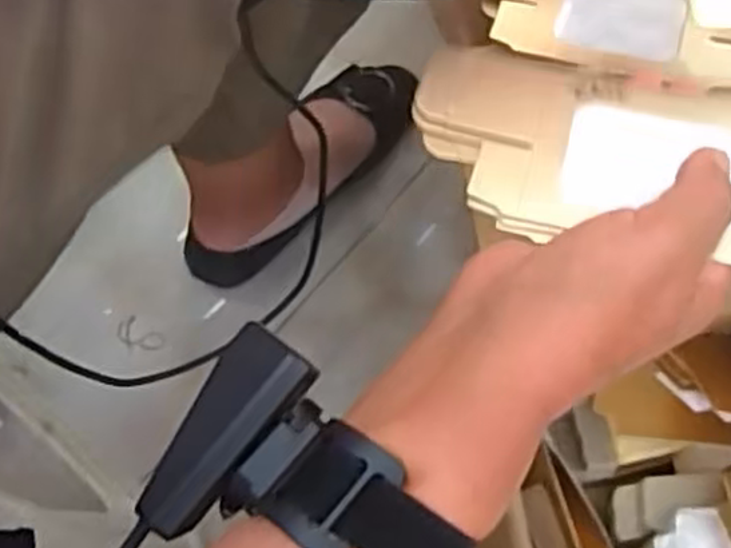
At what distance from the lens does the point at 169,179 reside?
2.677ft

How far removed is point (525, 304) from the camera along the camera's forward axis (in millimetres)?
284

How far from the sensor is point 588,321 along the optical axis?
27.9 cm

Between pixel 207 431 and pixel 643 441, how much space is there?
0.445m

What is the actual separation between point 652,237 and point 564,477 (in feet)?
1.350

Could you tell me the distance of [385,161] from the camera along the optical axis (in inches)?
31.69

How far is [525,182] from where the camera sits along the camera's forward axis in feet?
1.155

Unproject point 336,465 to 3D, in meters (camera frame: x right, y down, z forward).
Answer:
(-0.007, 0.056, 0.277)

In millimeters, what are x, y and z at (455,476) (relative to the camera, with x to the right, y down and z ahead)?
(28, 60, 273)

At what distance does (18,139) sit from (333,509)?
242mm

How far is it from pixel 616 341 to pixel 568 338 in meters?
0.021

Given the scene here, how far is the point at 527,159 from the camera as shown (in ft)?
1.156

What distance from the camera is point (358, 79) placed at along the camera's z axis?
81.8cm

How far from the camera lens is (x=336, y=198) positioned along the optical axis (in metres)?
0.809

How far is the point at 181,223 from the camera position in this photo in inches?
32.19

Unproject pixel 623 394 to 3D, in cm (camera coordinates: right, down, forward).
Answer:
(18.6, 8.6, 63.2)

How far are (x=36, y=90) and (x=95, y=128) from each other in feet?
0.120
